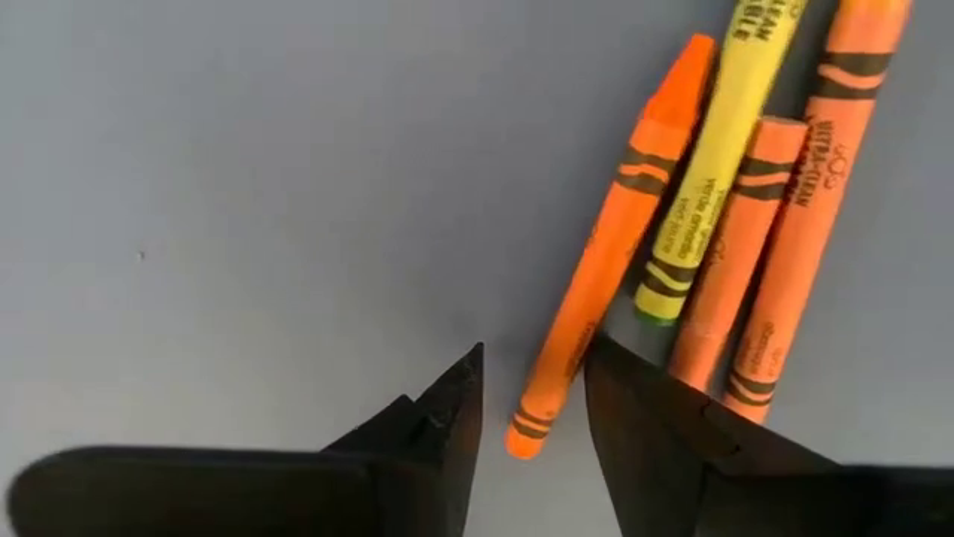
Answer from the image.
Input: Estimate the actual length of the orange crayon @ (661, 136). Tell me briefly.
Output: 9 centimetres end to end.
